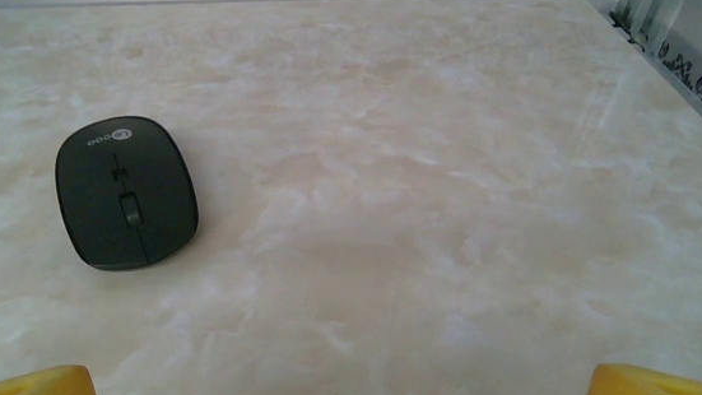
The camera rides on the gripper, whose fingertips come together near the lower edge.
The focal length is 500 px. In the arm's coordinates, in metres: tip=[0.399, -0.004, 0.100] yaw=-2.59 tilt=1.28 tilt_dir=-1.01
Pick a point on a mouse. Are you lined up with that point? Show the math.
Mouse: at (126, 193)
Going straight down, the gripper lands: below the image
Offset right in the image ≈ -0.095 m
Offset up in the image ≈ 0.122 m
Image right, in the arm's axes = (cos(yaw), sin(yaw)) = (cos(-2.59), sin(-2.59)) = (-0.852, -0.524)
Image up, in the arm's axes = (-sin(yaw), cos(yaw)) = (0.524, -0.852)
Move = offset right × image right + offset up × image up = -0.095 × (-0.852, -0.524) + 0.122 × (0.524, -0.852) = (0.145, -0.054) m
Goal = tip + move = (0.399, -0.004) + (0.145, -0.054) = (0.544, -0.058) m
Length of the move = √(0.145² + (-0.054)²) = 0.155 m
Lined up (within 0.02 m)? 0.155 ≥ 0.02, so no
